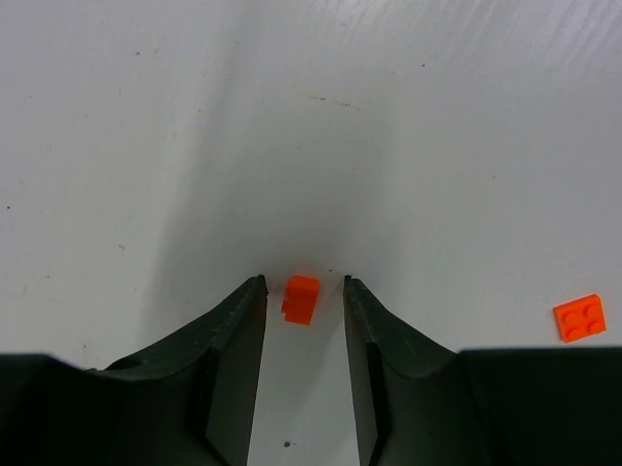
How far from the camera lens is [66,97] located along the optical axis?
0.421ft

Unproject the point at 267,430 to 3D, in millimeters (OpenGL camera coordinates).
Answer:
(-19, -88, -179)

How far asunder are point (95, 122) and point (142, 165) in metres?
0.019

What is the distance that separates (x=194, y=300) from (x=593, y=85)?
5.95 inches

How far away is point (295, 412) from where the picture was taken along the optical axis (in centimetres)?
17.4

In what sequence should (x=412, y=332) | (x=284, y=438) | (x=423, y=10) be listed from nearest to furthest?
(x=412, y=332) → (x=423, y=10) → (x=284, y=438)

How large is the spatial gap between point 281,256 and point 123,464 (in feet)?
0.318

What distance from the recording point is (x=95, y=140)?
0.436 feet

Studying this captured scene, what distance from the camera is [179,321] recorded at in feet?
0.519

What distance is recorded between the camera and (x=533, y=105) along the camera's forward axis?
4.82 inches

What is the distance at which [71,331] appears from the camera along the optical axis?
16.2 centimetres

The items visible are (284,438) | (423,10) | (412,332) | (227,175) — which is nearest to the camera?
(412,332)

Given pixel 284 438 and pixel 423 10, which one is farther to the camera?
pixel 284 438

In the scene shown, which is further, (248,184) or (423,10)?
(248,184)

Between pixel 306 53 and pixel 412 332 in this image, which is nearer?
pixel 412 332

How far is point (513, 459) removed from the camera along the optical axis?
2.9 centimetres

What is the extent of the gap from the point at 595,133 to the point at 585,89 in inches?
0.57

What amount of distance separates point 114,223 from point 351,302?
88mm

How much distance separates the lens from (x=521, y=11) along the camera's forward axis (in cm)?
11.3

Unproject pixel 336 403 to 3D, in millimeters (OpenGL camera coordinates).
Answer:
(11, -73, -171)

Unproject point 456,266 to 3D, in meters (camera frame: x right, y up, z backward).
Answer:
(0.052, -0.012, -0.144)

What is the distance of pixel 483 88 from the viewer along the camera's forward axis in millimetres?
121

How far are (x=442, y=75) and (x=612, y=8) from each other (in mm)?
49
